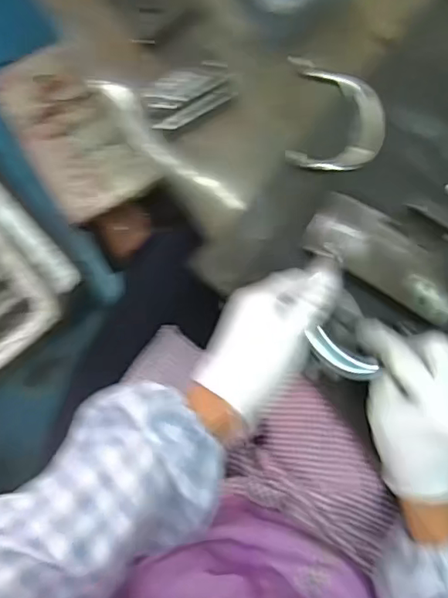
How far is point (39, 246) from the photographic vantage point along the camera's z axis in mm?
700

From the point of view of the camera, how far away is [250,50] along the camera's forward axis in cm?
47.9

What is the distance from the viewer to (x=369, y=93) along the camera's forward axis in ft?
1.56

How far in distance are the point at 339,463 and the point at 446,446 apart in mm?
142

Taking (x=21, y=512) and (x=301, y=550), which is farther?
(x=301, y=550)

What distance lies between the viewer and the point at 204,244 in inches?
19.21

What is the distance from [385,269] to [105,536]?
0.27 meters

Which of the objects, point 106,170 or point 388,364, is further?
point 106,170

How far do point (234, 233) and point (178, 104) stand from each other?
116 millimetres

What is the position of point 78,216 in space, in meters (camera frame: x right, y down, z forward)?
(-0.227, -0.129, 0.874)

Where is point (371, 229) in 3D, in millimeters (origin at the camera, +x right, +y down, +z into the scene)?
(111, -53, 422)

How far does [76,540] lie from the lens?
13.56 inches

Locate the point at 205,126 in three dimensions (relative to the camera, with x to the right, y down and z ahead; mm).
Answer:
(-16, -154, 494)

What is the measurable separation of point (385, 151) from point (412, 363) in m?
0.19

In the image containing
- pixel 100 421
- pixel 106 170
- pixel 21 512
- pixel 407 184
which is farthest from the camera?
pixel 106 170

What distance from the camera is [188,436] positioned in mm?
356

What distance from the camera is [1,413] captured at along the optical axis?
123.7cm

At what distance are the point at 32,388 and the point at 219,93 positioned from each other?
0.98 meters

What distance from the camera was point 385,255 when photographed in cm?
42.3

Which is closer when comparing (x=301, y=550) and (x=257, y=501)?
(x=301, y=550)

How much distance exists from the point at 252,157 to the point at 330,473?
0.938 ft

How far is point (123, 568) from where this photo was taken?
0.38m

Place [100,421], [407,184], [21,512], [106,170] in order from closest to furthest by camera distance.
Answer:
1. [21,512]
2. [100,421]
3. [407,184]
4. [106,170]
